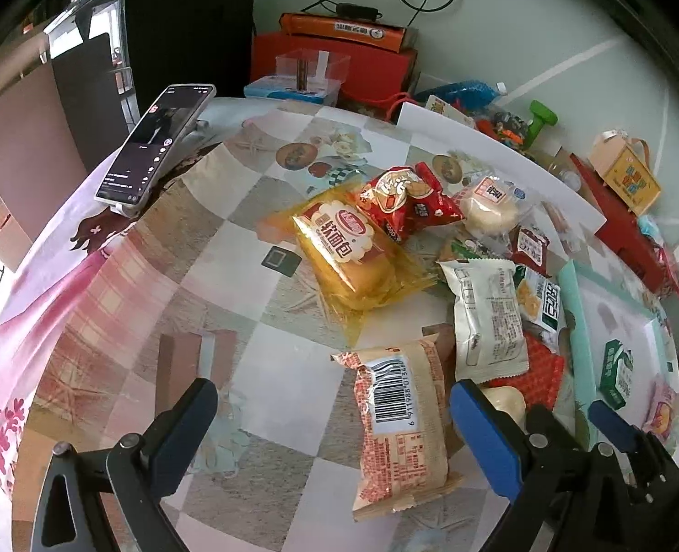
Q1. What's the range from the camera to the orange barcode packet located at (398,422)?
A1. 116 millimeters

Q2. How far away from the viewer does the spot at (536,272) sit?
A2. 212 millimeters

Q3. Would you say the spot at (303,513) is behind the tablecloth located at (224,271), depth-wise, from the camera's view?
A3. no

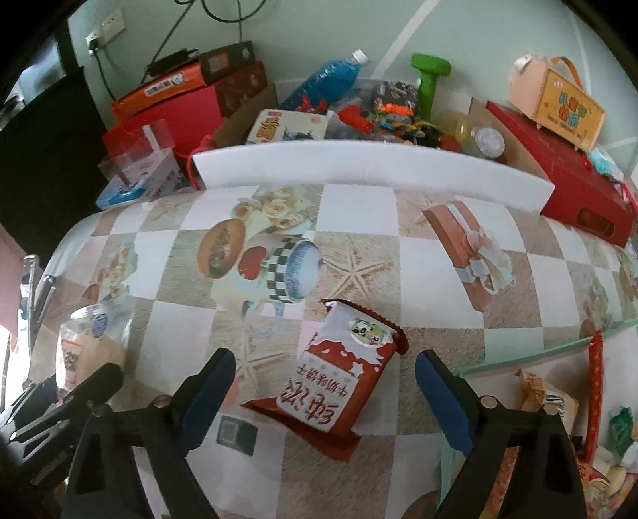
Q4. What's the range from the camera to the white board located at (359,168)?
A4. 204 millimeters

Q5. How far away from the viewer does the teal-rimmed tray located at (525,361) sit?
A5. 101 millimeters

Q6. Would you say the spot at (241,303) is behind the spot at (225,360), depth-wise, from the camera's view?
A6. yes

